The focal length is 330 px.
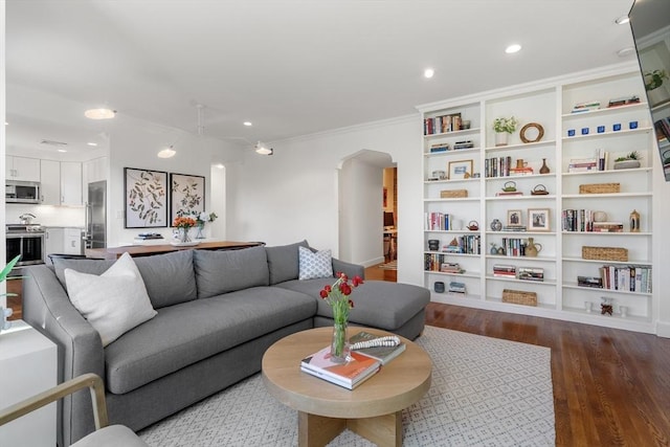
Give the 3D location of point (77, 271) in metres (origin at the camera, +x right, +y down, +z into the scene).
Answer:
(-1.59, 0.30, 2.02)

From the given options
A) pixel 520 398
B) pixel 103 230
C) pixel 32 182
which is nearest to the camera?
pixel 520 398

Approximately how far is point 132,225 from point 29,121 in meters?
1.78

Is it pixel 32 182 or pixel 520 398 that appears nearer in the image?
pixel 520 398

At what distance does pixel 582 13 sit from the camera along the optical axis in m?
2.48

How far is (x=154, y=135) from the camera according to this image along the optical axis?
528 centimetres

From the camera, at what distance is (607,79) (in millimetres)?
3525

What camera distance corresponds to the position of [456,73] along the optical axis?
3.53m

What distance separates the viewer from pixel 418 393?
147cm

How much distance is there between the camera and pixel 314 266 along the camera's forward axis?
11.8 ft

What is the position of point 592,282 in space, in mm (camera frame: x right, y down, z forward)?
(2797, 638, 3564)

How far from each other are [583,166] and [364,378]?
357 centimetres

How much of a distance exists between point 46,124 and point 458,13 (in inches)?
201

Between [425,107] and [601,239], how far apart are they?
103 inches

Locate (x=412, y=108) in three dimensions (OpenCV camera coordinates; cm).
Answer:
(110, -162, 460)

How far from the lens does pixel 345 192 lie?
6.72 metres

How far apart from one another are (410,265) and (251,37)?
11.8ft

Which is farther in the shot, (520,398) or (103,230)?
(103,230)

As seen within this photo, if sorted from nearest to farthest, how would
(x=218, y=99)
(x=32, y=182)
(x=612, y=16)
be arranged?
(x=612, y=16) → (x=218, y=99) → (x=32, y=182)

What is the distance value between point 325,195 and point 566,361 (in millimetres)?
4203

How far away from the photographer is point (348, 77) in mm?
3588

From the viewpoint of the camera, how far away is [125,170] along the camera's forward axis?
4.92 metres

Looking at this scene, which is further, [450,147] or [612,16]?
[450,147]
